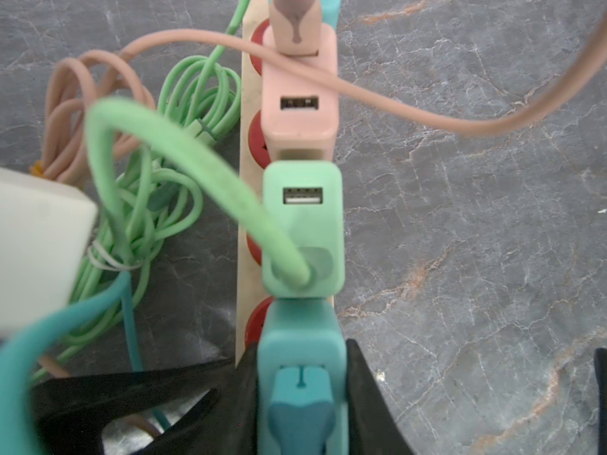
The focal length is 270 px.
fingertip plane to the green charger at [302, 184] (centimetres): 1.2
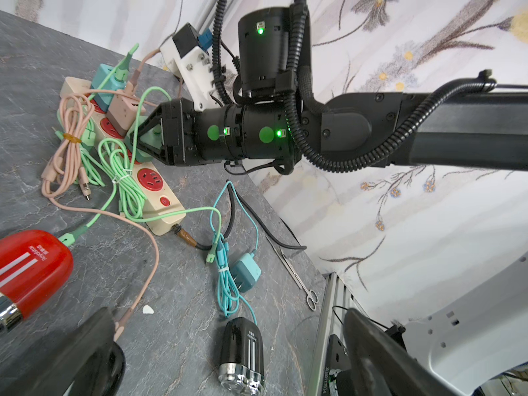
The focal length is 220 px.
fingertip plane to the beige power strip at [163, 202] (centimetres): 20.2
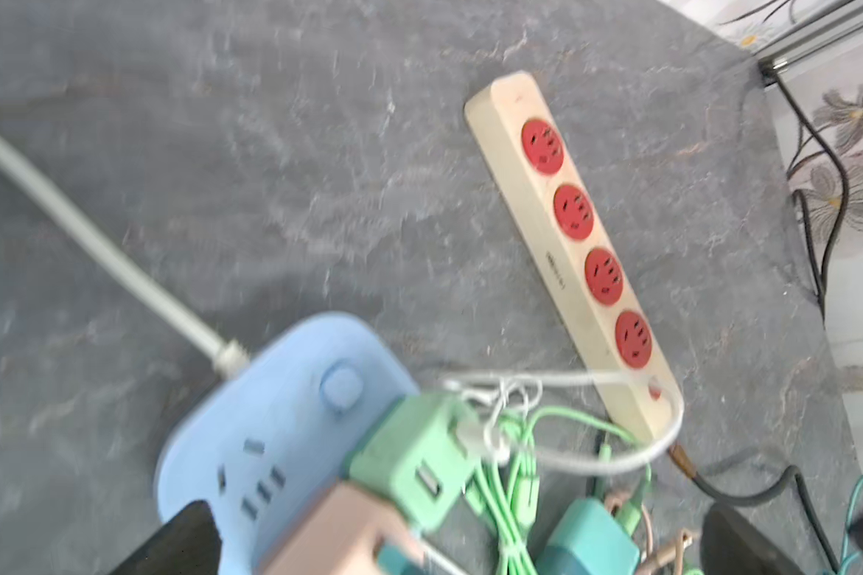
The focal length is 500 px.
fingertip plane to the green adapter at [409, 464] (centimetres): 5.4
